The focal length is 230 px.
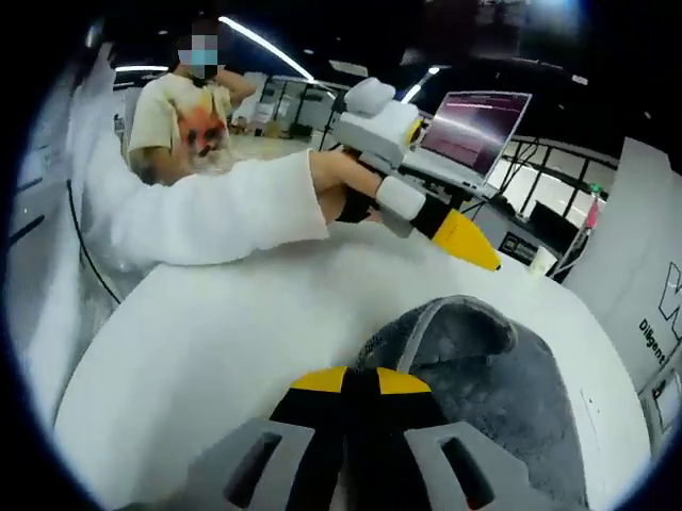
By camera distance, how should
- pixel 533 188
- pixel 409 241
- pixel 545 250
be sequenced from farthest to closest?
pixel 533 188
pixel 545 250
pixel 409 241

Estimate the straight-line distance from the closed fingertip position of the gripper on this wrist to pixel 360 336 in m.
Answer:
0.05

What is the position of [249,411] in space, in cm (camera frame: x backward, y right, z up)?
(-10.1, -6.0, -8.5)

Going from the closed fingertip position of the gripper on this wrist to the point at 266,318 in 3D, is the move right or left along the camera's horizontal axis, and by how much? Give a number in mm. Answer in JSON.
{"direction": "left", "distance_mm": 79}

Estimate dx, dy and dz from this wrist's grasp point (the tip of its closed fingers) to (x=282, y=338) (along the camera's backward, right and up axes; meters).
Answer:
(-0.027, -0.063, 0.003)

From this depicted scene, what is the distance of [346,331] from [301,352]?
0.04 meters

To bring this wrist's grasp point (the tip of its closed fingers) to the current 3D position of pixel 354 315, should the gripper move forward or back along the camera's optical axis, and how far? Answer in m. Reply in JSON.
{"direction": "forward", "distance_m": 0.069}

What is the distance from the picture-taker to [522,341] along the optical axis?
0.692 ft

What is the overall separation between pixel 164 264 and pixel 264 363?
0.474ft

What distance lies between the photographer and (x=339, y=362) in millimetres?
153

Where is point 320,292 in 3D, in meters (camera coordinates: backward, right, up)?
(-0.208, -0.031, -0.024)

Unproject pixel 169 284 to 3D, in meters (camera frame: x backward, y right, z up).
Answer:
(-0.148, -0.160, -0.016)

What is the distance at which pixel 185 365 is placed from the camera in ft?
0.35

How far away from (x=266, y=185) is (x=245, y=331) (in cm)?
11.4

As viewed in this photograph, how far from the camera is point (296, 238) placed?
7.50 inches

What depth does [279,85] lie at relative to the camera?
3.84 metres

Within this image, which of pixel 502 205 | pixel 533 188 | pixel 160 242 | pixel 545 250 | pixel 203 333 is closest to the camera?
pixel 203 333

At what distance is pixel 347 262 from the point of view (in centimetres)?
26.5

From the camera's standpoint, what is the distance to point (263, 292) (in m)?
0.18

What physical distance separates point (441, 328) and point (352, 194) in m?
0.14

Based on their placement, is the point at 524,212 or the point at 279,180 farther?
the point at 524,212

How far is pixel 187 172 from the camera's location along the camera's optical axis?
510mm

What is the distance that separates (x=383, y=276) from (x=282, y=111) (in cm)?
556.3

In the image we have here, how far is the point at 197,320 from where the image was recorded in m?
0.14

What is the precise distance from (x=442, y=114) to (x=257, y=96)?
221.65 inches

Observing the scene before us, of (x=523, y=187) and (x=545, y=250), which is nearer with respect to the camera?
(x=545, y=250)

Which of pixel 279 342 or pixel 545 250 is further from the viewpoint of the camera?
pixel 545 250
